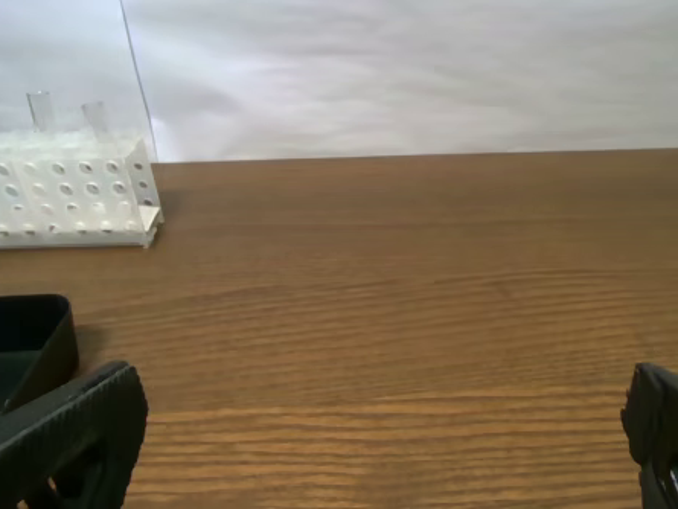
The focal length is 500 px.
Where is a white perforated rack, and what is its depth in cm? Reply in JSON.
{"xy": [17, 189], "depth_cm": 41.7}
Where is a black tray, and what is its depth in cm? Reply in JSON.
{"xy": [5, 336], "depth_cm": 32.8}
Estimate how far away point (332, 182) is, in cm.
57.1
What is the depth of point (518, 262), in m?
0.440
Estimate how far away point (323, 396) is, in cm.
31.2
